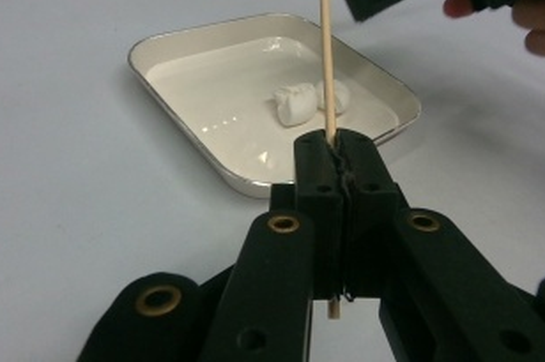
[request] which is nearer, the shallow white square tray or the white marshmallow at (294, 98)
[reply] The white marshmallow, by the look of it.
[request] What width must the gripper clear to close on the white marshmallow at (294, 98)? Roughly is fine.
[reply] The white marshmallow at (294, 98): about 24 mm.
